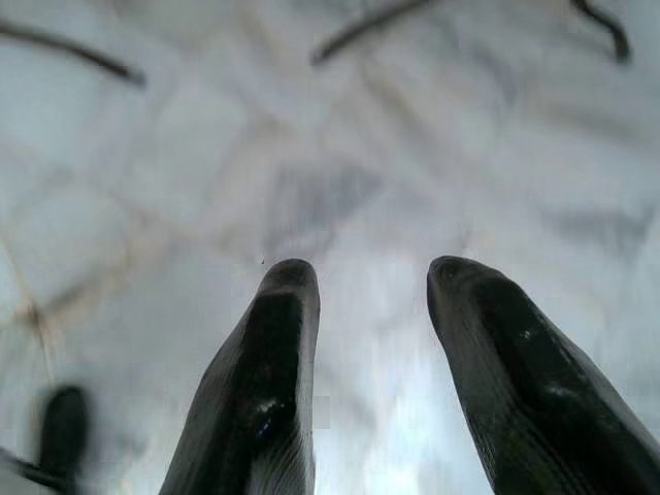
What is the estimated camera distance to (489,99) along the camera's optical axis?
2.667 ft

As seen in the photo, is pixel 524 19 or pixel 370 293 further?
pixel 524 19

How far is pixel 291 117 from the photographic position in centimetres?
77.9

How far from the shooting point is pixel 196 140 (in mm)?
759

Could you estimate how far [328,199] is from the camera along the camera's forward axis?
72.3 cm

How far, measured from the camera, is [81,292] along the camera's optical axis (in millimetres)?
642

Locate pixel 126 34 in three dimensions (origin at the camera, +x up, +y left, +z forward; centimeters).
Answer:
(39.9, 39.2, 80.3)

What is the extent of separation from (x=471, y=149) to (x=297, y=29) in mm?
415

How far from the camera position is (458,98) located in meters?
0.81

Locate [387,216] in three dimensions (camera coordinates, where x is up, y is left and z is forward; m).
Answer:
(0.044, -0.100, 0.727)

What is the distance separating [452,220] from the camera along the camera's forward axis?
752mm

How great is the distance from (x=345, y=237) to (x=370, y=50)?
39.4 cm

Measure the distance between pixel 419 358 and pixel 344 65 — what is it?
0.56 metres

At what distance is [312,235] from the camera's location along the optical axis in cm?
69.6

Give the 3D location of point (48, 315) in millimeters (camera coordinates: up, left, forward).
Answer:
(-112, 424, 628)

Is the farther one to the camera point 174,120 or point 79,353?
point 174,120

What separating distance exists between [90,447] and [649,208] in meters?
1.04

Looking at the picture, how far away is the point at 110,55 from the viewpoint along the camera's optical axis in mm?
794

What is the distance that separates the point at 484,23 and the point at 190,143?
63.6 centimetres

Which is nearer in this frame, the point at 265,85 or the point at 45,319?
the point at 45,319

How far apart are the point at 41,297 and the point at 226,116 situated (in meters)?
0.43
